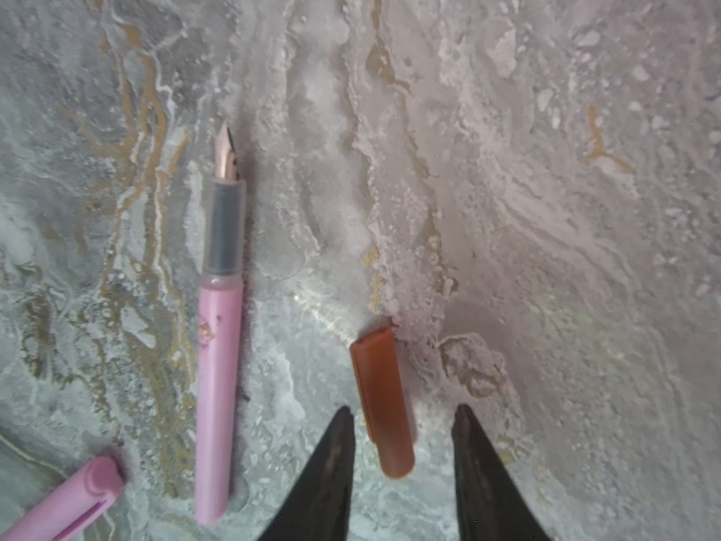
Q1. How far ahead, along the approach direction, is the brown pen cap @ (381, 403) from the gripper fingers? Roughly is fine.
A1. 6 millimeters ahead.

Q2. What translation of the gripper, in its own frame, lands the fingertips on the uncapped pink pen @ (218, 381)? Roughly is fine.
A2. That's 58 millimeters to the left, 2 millimeters up and 13 millimeters forward.

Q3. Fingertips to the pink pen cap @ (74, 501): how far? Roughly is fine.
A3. roughly 122 millimeters

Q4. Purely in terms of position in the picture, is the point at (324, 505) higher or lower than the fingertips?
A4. The point at (324, 505) is lower in the picture.

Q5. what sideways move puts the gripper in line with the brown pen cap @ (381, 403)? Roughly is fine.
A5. It comes to 6 millimeters to the left.

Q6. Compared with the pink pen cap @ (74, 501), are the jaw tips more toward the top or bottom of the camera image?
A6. The jaw tips are nearer the top of the camera image than the pink pen cap @ (74, 501).

